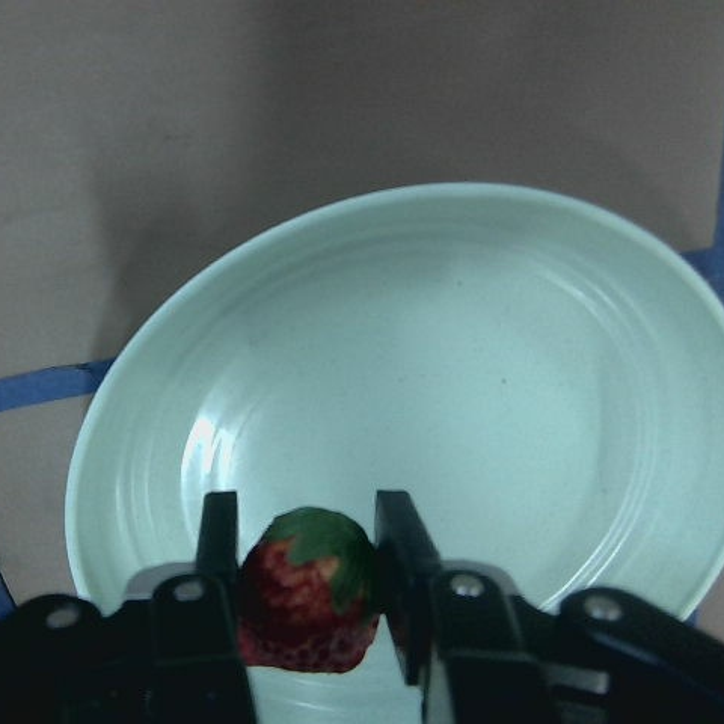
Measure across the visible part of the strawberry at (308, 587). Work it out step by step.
Real span ≈ 3.0 cm
Edges: (308, 507), (308, 670)
Span in pixels = 670 − 507 = 163 px
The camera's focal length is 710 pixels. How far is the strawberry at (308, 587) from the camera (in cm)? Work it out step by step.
Distance from the camera = focal length × real span ÷ span in pixels = 710 × 3.0 ÷ 163 = 13.1 cm
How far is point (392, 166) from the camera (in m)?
0.183
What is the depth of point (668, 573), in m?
0.221
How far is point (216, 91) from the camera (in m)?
0.173
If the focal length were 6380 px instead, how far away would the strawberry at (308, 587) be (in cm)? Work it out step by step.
Distance from the camera = focal length × real span ÷ span in pixels = 6380 × 3.0 ÷ 163 = 117.4 cm
